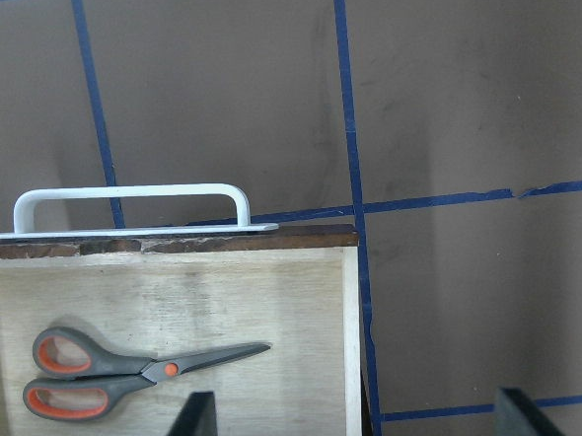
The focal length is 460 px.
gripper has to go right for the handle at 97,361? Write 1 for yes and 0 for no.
0
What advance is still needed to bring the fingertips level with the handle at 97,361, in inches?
Around 7 in to go.
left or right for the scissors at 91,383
Should be left.
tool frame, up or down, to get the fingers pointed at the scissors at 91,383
Move down.
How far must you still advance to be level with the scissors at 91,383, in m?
0.19 m from the fingertips.
